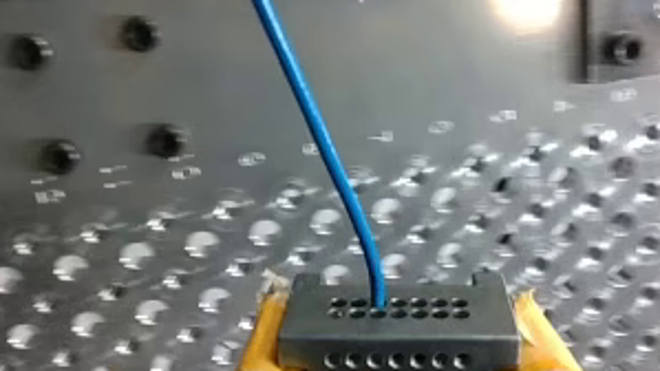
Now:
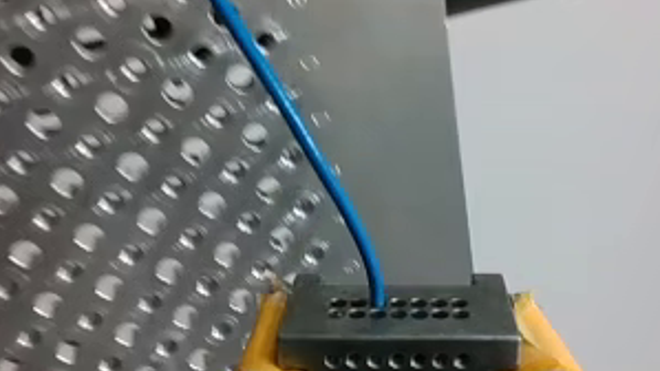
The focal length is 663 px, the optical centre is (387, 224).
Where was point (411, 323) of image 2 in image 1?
moved
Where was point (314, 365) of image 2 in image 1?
moved
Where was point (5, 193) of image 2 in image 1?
hidden
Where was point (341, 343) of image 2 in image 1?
moved
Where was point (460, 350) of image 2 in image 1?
moved
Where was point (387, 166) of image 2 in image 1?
out of view
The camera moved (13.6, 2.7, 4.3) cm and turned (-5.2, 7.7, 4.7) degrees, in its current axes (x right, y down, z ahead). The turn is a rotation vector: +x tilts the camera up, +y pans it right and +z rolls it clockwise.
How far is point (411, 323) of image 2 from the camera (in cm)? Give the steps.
In image 1: it moved, so can't triangulate
Depth: about 11.5 cm
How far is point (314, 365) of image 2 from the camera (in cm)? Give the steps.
In image 1: it moved, so can't triangulate
Depth: about 11.3 cm
